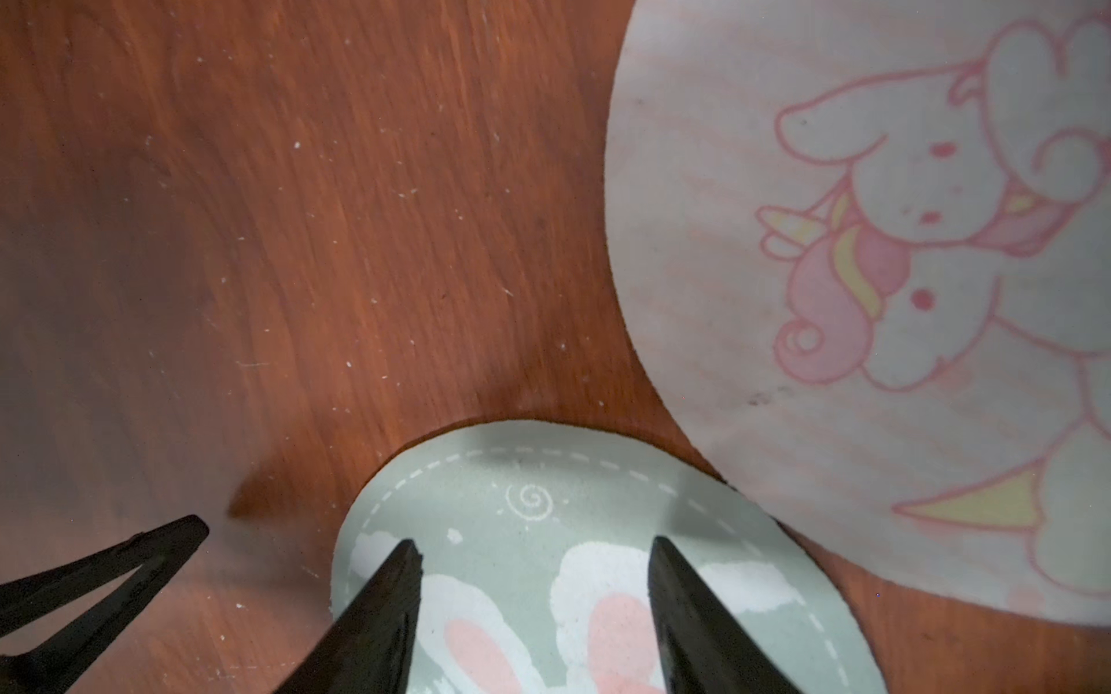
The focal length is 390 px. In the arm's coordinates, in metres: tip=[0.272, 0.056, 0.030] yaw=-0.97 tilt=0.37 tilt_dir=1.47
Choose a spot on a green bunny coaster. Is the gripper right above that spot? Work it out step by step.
Green bunny coaster: pixel (528, 498)
Spot straight below the gripper: (562, 509)
Gap right in the image ≈ -0.010 m
Gap up in the image ≈ 0.001 m
Image right, in the arm's axes = (cos(yaw), sin(yaw)) = (cos(-0.97), sin(-0.97)) = (0.565, -0.825)
Image up, in the arm's axes = (-sin(yaw), cos(yaw)) = (0.825, 0.565)
Move = gap right * image right + gap up * image up = -0.010 * (0.565, -0.825) + 0.001 * (0.825, 0.565) = (-0.005, 0.009) m
Target = tip + move = (0.272, 0.056) + (-0.005, 0.009) = (0.267, 0.065) m
Length of the move = sqrt((-0.005)^2 + 0.009^2) = 0.010 m
Lined up (within 0.02 m)? 0.010 < 0.02, so yes
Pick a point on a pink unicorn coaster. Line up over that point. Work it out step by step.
Pink unicorn coaster: pixel (901, 240)
Spot straight below the gripper: (562, 509)
Gap right in the image ≈ 0.069 m
Gap up in the image ≈ 0.071 m
Image right, in the arm's axes = (cos(yaw), sin(yaw)) = (cos(-0.97), sin(-0.97)) = (0.565, -0.825)
Image up, in the arm's axes = (-sin(yaw), cos(yaw)) = (0.825, 0.565)
Move = gap right * image right + gap up * image up = 0.069 * (0.565, -0.825) + 0.071 * (0.825, 0.565) = (0.098, -0.017) m
Target = tip + move = (0.272, 0.056) + (0.098, -0.017) = (0.370, 0.039) m
Length of the move = sqrt(0.098^2 + (-0.017)^2) = 0.099 m
Lined up before moving (within 0.02 m)? 0.099 >= 0.02, so no
